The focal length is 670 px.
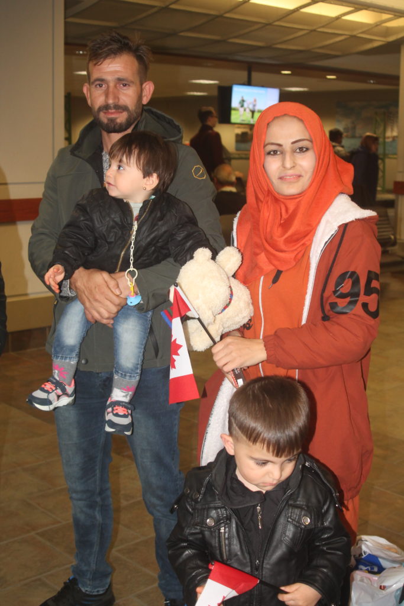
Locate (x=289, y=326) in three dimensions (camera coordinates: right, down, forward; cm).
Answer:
(25, 7, 188)

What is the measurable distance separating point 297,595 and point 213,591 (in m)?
0.22

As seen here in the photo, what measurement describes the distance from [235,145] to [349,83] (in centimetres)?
643

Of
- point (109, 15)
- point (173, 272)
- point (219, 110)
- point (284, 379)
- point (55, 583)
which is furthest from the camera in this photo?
point (219, 110)

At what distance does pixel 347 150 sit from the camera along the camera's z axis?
23781 millimetres

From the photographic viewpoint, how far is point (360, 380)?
1.92 metres

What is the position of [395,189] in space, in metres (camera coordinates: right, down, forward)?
(3.01, -1.77, 10.37)

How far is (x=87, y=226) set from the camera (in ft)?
6.77

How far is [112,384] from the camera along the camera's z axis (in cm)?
216

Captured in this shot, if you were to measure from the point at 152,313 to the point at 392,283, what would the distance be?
7.41 meters

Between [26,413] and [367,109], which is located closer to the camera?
[26,413]

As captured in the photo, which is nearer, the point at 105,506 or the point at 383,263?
the point at 105,506

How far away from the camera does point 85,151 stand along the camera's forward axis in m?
2.23

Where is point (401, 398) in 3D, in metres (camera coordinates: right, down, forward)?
(1.46, 0.70, 4.89)

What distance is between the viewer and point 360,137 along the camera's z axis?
23.3 meters

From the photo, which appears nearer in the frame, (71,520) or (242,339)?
(242,339)

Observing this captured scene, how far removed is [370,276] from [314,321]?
19 cm

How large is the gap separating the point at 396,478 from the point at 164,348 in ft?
6.81

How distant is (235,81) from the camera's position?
14438 millimetres

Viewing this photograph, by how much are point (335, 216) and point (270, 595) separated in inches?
39.3

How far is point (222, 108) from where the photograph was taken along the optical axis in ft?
38.8

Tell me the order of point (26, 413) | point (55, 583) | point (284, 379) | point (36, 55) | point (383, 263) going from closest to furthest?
point (284, 379)
point (55, 583)
point (26, 413)
point (36, 55)
point (383, 263)

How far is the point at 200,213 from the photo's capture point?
7.15 ft
